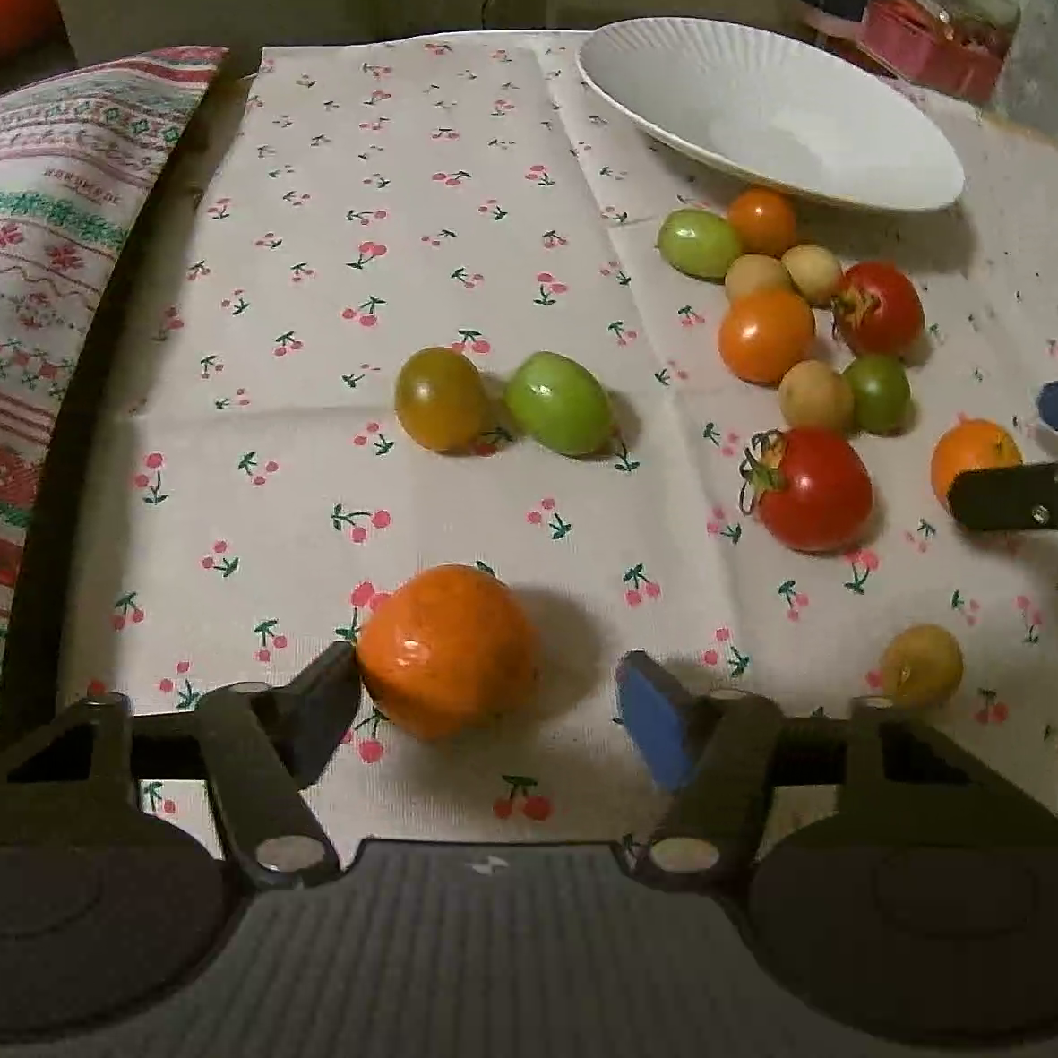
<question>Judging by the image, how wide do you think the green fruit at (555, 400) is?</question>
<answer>34 millimetres</answer>
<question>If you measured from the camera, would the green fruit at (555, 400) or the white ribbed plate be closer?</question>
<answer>The green fruit</answer>
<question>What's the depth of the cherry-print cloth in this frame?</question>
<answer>292 millimetres</answer>
